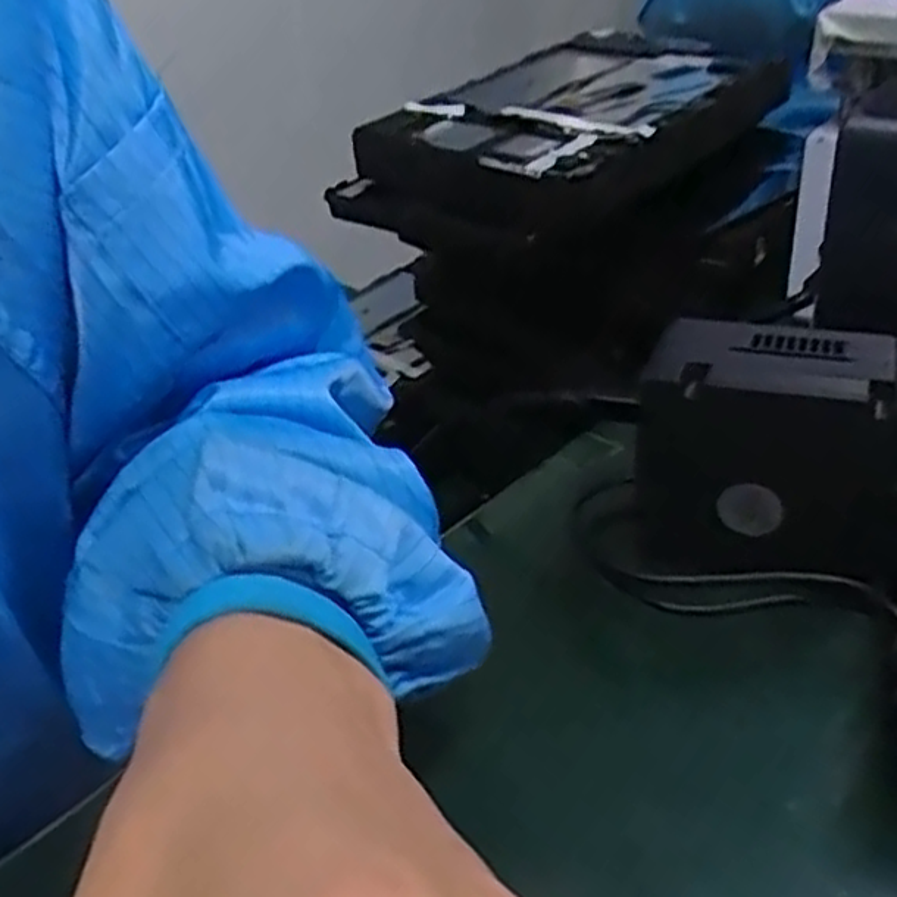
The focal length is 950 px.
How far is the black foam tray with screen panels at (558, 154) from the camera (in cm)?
55.3
